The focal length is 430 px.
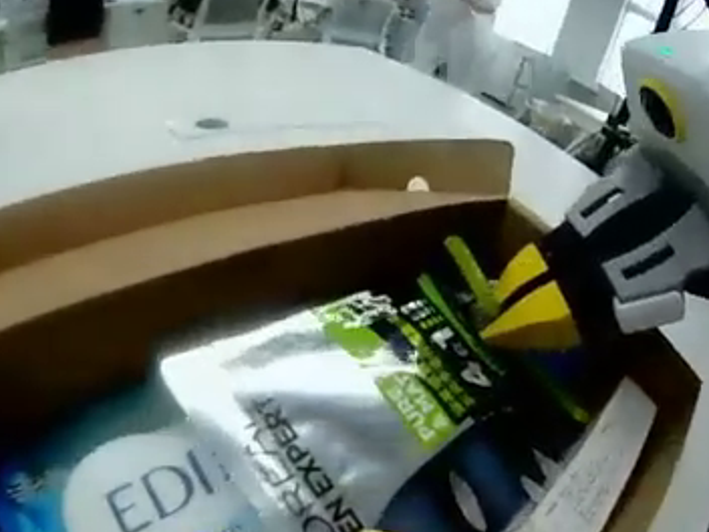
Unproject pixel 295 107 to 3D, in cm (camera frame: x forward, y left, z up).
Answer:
(54.8, 7.4, 21.7)

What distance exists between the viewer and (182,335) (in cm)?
13.9

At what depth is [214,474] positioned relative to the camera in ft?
0.388

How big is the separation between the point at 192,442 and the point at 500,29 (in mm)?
5721

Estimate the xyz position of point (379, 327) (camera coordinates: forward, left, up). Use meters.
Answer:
(0.172, -0.010, -0.025)

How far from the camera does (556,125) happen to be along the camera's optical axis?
2.284m

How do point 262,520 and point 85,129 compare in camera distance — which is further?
point 85,129

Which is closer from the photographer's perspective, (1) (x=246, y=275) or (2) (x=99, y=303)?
(2) (x=99, y=303)

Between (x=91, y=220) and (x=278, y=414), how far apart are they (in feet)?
0.610

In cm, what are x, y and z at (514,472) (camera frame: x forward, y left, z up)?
(14.2, -6.4, -7.5)

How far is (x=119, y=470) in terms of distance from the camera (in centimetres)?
11.1

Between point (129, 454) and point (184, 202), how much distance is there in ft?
0.624

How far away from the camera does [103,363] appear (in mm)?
121

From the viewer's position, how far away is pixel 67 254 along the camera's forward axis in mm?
208

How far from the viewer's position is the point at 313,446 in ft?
0.420

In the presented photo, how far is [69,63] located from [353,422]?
92.1cm

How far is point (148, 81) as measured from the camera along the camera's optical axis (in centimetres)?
56.8

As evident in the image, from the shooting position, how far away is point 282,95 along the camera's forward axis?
1.929 feet

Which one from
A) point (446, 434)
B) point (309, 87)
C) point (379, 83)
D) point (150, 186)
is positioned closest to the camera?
point (446, 434)

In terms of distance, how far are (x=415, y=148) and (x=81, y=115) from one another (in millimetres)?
417

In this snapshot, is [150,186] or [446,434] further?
[150,186]

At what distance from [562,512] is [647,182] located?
0.496 ft

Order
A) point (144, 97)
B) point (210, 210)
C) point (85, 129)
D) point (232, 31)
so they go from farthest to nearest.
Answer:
1. point (232, 31)
2. point (144, 97)
3. point (85, 129)
4. point (210, 210)
